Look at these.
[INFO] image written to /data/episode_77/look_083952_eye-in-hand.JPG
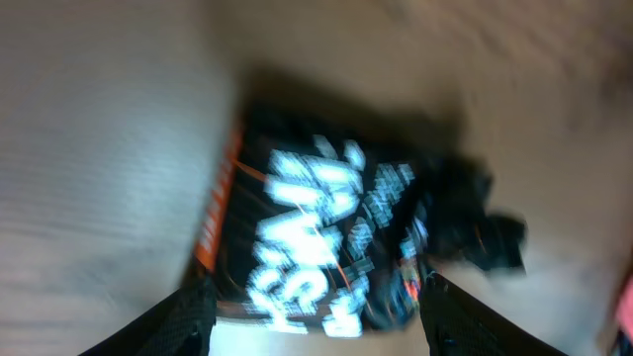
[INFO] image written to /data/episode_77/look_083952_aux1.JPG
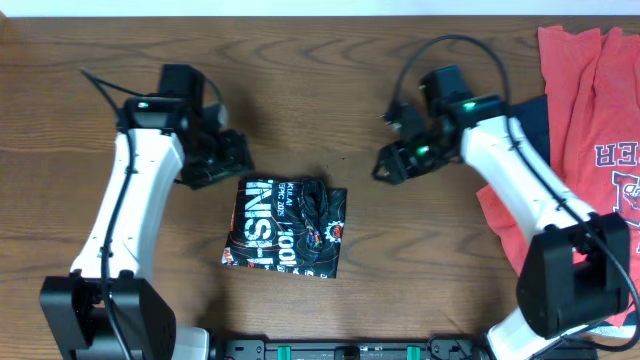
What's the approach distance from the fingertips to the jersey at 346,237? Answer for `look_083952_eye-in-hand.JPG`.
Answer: 9.9 centimeters
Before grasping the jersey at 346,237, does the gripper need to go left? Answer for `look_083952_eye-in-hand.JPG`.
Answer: No
